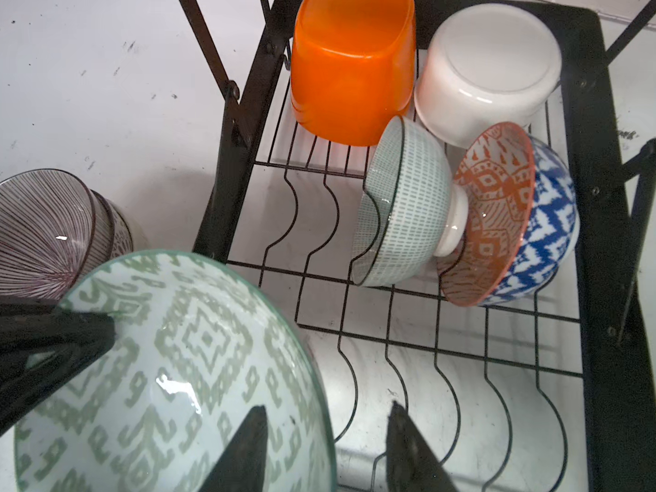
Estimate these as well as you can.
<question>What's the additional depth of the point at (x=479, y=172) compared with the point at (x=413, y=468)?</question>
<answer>0.18 metres</answer>
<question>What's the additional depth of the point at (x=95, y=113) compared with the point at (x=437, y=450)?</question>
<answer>0.11 metres</answer>
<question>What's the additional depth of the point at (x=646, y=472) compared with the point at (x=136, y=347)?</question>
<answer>0.03 metres</answer>
